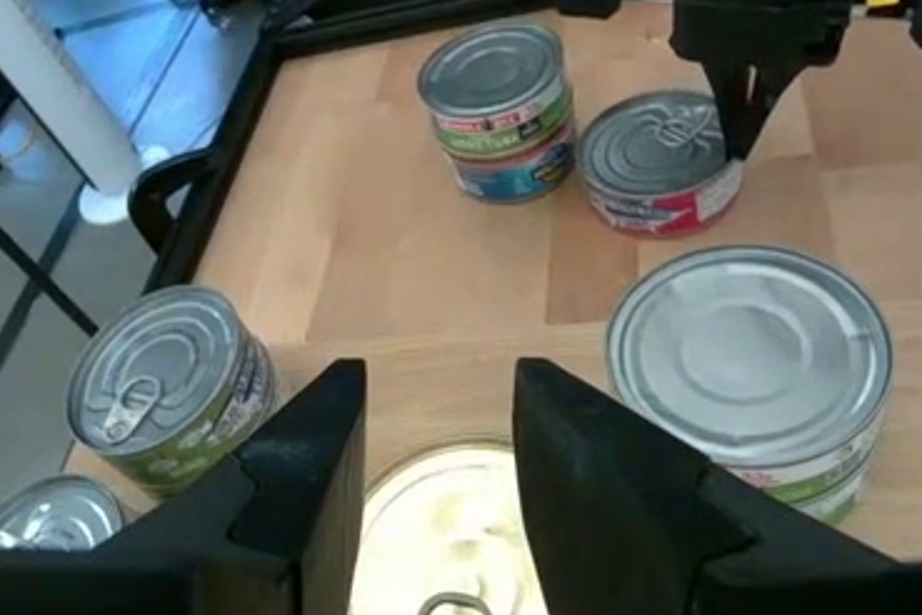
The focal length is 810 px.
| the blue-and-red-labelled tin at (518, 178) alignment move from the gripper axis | Right by 7.7 cm, then down by 6.2 cm. |
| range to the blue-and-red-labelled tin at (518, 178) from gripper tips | 38.1 cm. |
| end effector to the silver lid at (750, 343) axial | 14.1 cm. |
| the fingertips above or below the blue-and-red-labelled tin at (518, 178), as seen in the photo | Below. |
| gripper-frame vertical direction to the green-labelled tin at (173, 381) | Down. |
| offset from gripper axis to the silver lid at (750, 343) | Right by 11.4 cm, then down by 5.9 cm. |
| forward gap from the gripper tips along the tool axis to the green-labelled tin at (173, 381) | 20.8 cm. |
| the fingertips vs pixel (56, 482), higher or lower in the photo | Higher. |
